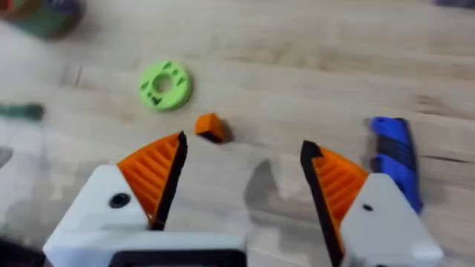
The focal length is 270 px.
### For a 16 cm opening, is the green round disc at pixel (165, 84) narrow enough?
yes

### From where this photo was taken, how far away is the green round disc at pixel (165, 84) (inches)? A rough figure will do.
~18 in

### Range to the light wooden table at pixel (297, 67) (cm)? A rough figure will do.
~43 cm

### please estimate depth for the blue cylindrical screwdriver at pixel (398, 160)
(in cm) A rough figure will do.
~33 cm

